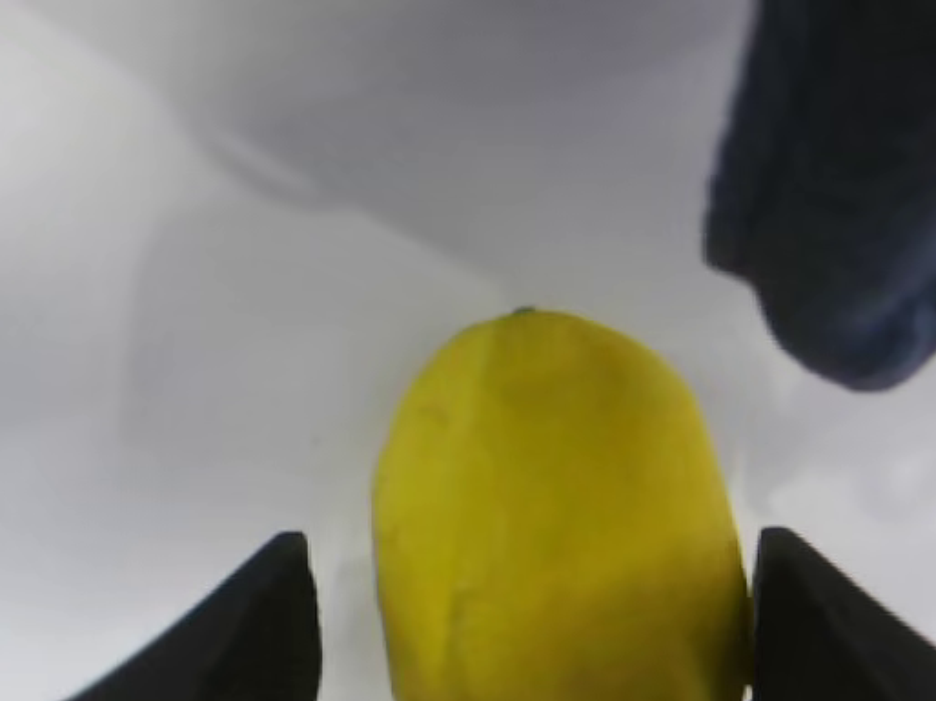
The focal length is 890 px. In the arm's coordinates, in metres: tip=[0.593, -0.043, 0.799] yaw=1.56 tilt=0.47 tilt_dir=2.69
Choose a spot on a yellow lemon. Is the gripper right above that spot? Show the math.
Yellow lemon: pixel (554, 583)
Spot straight below the gripper: (530, 591)
Gap right in the picture ~ -0.001 m
Gap up in the picture ~ 0.005 m
Picture right, in the arm's axes = (cos(yaw), sin(yaw)) = (cos(1.56), sin(1.56)) = (0.011, 1.000)
Picture up, in the arm's axes = (-sin(yaw), cos(yaw)) = (-1.000, 0.011)
Move = gap right * picture right + gap up * picture up = -0.001 * (0.011, 1.000) + 0.005 * (-1.000, 0.011) = (-0.005, -0.001) m
Goal = tip + move = (0.593, -0.043) + (-0.005, -0.001) = (0.588, -0.044) m
Distance to move = sqrt((-0.005)**2 + (-0.001)**2) = 0.005 m
Lined up (within 0.02 m)? 0.005 < 0.02, so yes
